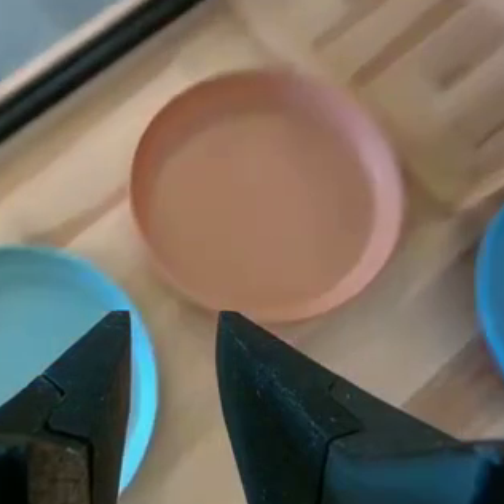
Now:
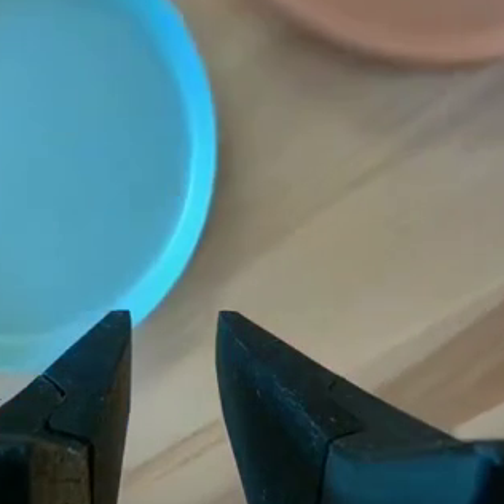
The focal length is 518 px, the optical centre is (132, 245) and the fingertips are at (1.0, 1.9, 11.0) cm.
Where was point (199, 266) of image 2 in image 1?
[148, 467]
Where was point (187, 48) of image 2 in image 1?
[136, 319]
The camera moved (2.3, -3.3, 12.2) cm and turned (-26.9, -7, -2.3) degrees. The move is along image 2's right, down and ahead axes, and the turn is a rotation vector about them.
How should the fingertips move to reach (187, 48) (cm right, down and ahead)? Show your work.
Match in image 1: (136, 319)
Lens distortion: small
Without the rotation = (136, 319) rotated by (26.9, 7, 2.3) degrees = (205, 70)
Disparity in y = 70 − 48 = 22 px
Pixels from centre = 70 − 245 = -175 px
Depth = (focal length × move down − pixels from centre × move ahead) ÷ disparity = (518 × (-3.3) − (-175) × 12.2) ÷ 22 = (-1709.4 − (-2135)) ÷ 22 = 425.6 ÷ 22 = 19.3 cm
Right of the camera = (x − centre x) × depth ÷ focal length = (187 − 132) × 19.3 ÷ 518 = 2.0 cm
Down from the camera = (y − centre y) × depth ÷ focal length = (48 − 245) × 19.3 ÷ 518 = -7.3 cm
Offset = (right, down, depth) − fingertips = (2.0, -7.3, 19.3) − (1.0, 1.9, 11.0) = (1.0, -9.2, 8.3) cm
If I closed now, would that point be between the fingertips? no
